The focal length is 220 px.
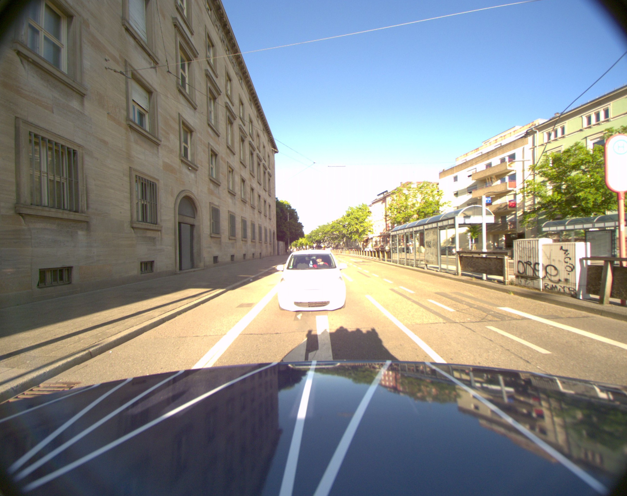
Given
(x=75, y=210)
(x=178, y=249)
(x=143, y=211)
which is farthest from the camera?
(x=178, y=249)

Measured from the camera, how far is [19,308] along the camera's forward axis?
551cm

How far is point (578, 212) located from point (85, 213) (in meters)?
34.5

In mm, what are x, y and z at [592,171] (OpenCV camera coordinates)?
(24695, -7024, 19571)

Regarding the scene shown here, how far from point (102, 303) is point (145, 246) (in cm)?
379

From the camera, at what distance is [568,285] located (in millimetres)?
5366

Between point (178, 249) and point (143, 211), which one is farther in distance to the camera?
point (178, 249)

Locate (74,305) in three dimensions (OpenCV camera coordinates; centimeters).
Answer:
(-668, 153, 612)

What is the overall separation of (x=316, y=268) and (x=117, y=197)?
8.05 meters

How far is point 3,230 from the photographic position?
528 centimetres

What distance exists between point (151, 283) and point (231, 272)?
203 inches

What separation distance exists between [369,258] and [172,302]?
74.7 ft

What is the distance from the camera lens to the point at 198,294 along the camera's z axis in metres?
7.91

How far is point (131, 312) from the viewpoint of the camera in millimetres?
5697

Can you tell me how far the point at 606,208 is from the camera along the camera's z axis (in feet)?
63.7

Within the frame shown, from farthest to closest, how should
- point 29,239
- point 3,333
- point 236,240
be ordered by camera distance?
point 236,240 > point 29,239 > point 3,333

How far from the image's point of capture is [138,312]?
5.73m

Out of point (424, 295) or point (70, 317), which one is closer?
point (70, 317)

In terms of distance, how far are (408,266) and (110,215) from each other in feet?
52.4

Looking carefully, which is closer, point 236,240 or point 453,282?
point 453,282

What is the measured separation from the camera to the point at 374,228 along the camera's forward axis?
6410 cm

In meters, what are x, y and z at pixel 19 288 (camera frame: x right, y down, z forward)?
(-7.41, 0.96, 5.53)

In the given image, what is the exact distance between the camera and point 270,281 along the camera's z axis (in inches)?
445
